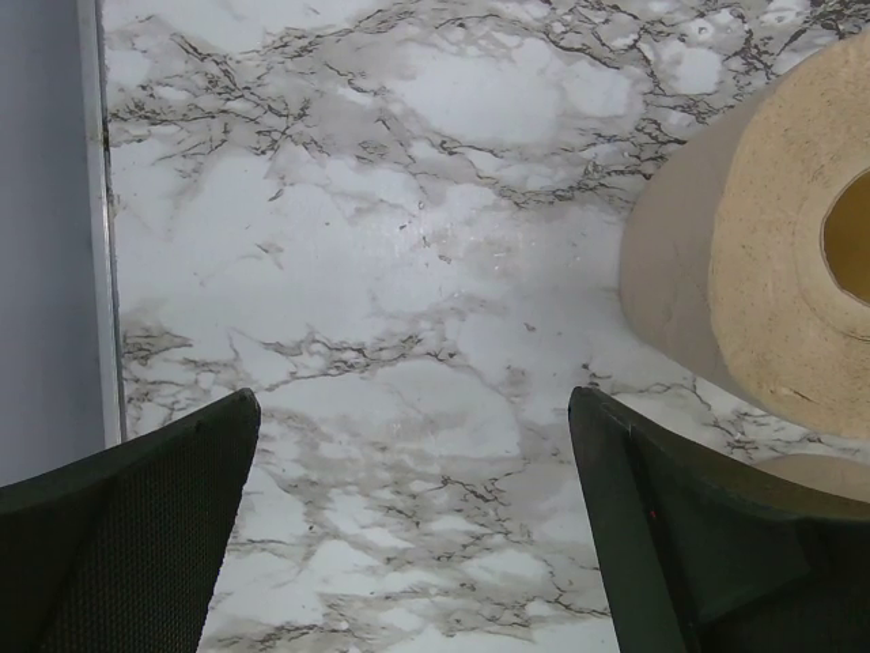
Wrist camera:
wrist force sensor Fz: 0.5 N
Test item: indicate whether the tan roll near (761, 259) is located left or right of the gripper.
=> Right.
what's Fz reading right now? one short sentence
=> Fz is reading 0.5 N.
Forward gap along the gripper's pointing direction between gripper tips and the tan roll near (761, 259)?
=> 2.8 cm.
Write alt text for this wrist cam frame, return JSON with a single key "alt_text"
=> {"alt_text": "Two dark gripper fingers over a white and grey marbled surface, with a brown paper roll on the right and a grey-blue edge on the left."}
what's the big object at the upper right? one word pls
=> Roll
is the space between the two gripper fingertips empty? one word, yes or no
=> Yes
